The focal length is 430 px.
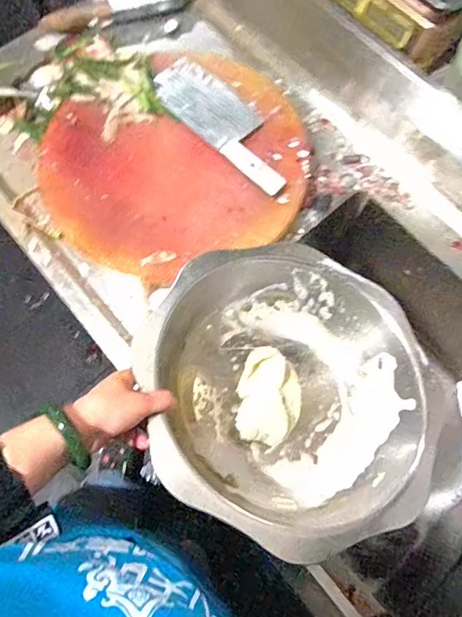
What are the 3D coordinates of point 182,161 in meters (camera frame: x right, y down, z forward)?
(-0.076, -0.227, 0.673)

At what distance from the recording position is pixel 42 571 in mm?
285

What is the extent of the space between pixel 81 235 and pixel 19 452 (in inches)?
14.50

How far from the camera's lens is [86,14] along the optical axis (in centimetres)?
78.9

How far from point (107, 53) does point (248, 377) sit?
603 millimetres

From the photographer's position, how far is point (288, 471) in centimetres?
57.3

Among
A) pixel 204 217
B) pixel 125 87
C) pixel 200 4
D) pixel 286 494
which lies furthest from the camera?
pixel 200 4

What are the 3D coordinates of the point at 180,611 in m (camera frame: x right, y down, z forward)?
(-0.032, 0.189, 0.270)

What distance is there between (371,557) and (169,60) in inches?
31.65

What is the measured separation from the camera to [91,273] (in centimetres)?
65.0

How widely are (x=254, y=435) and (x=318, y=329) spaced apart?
0.710 feet

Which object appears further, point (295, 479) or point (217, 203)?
point (217, 203)

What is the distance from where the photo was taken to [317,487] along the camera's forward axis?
0.557 metres

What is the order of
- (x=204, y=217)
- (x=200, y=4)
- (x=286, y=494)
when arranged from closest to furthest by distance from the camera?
(x=286, y=494), (x=204, y=217), (x=200, y=4)

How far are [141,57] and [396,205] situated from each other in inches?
19.23

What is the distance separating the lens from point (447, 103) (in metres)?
0.627

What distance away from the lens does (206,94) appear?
2.345 feet

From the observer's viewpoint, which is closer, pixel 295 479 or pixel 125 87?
pixel 295 479

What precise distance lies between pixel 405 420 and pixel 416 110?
18.06 inches

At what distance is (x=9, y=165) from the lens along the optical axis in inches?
28.28

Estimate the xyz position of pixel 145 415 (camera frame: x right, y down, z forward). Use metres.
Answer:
(-0.090, 0.112, 0.453)

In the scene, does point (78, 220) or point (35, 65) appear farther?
point (35, 65)

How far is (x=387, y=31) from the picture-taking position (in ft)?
2.114
